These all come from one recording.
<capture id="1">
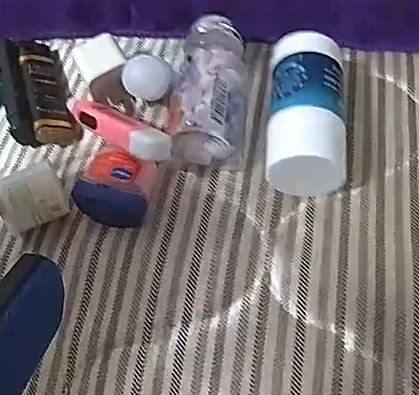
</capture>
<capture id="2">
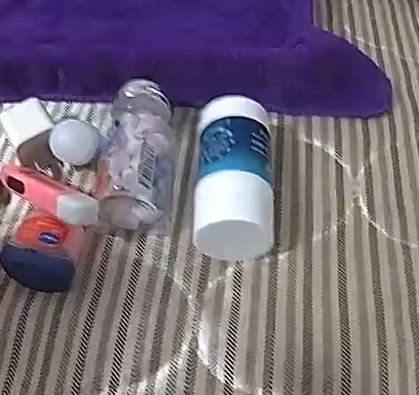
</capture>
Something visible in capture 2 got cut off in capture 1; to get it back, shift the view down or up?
up

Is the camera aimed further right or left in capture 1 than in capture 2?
left

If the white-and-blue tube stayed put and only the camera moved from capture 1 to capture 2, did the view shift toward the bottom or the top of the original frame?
the top

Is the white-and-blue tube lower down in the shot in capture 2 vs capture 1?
yes

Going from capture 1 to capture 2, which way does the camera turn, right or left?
right

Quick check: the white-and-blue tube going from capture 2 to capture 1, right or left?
right

